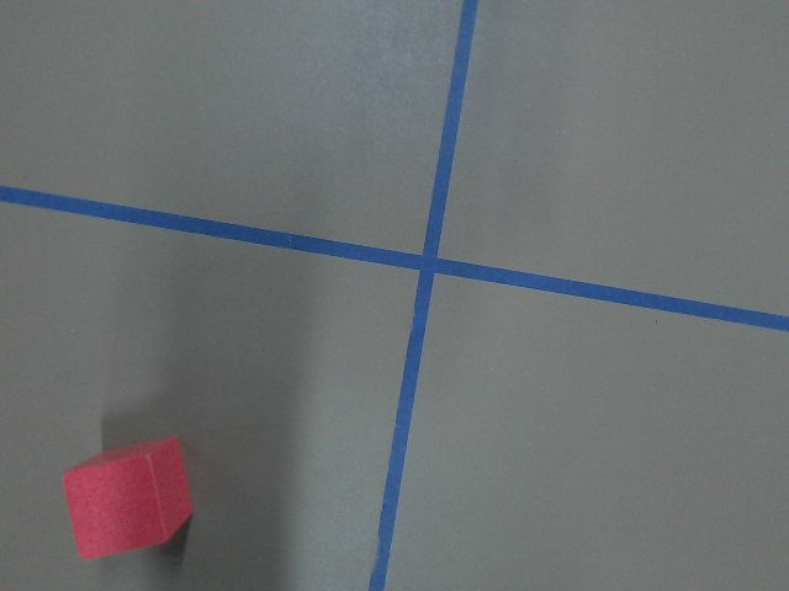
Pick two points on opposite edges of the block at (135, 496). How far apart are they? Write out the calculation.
Physical size ≈ 6.9 cm
Opposite edges: (70, 511), (188, 485)
Apparent size = √((188 - 70)² + (511 - 485)²) = 121 px
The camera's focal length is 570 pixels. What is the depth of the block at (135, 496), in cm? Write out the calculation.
Distance from the camera = focal length × physical size / apparent size = 570 × 6.9 / 121 = 32.5 cm
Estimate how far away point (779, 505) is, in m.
0.402
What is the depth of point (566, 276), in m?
0.395
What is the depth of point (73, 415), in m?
0.372
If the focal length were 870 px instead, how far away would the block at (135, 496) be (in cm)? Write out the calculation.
Distance from the camera = focal length × physical size / apparent size = 870 × 6.9 / 121 = 49.6 cm
